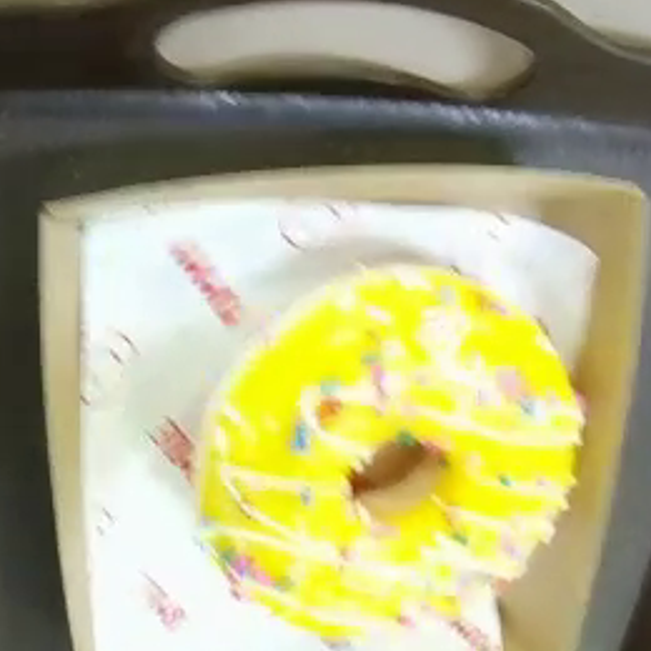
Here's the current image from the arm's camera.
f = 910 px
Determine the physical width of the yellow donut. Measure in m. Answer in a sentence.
The estimated width of the yellow donut is 0.094 m.
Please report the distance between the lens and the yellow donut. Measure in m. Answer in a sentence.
From the viewpoint of this photo, the yellow donut is 0.208 m away.
